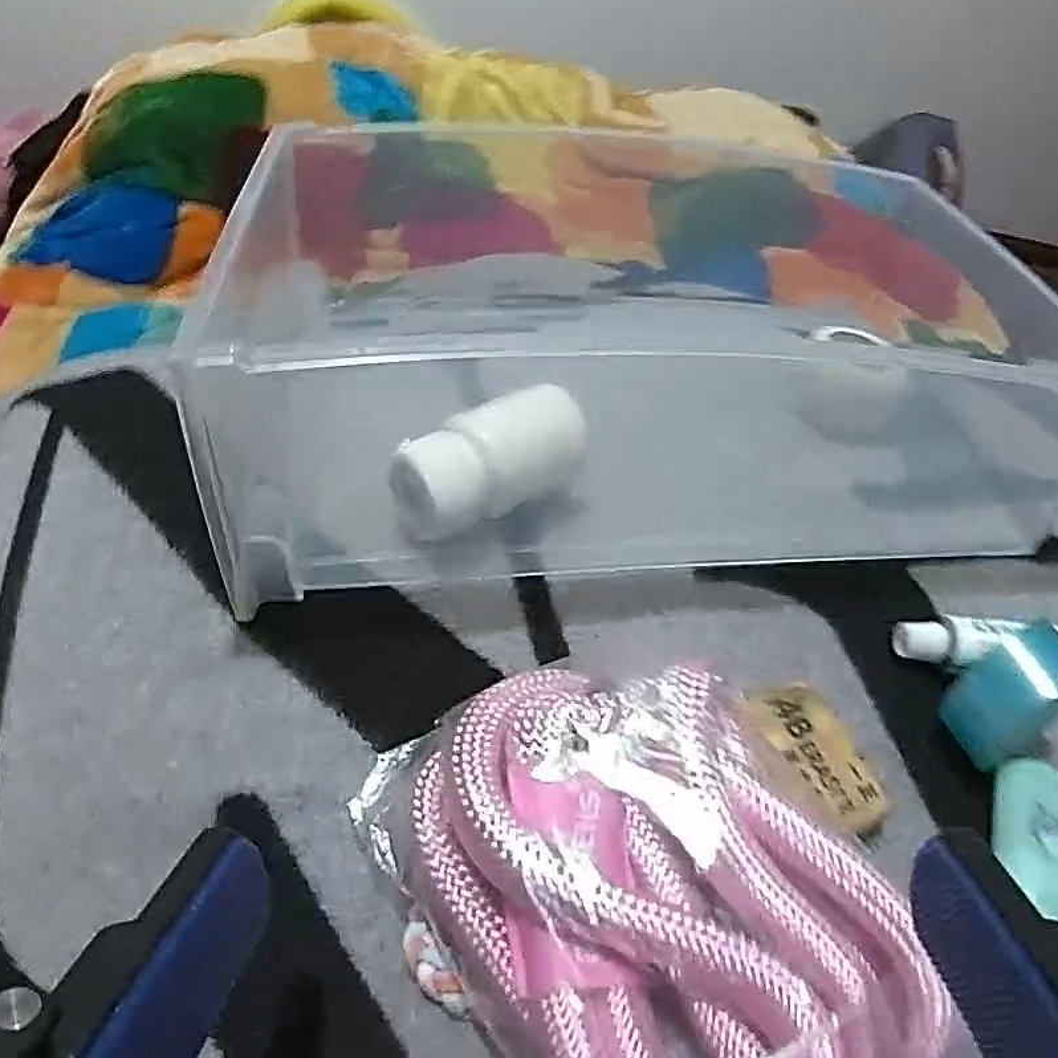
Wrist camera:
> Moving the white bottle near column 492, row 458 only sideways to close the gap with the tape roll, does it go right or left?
right
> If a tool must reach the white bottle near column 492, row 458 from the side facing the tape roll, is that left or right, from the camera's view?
right
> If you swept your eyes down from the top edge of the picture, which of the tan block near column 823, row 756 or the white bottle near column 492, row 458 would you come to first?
the white bottle
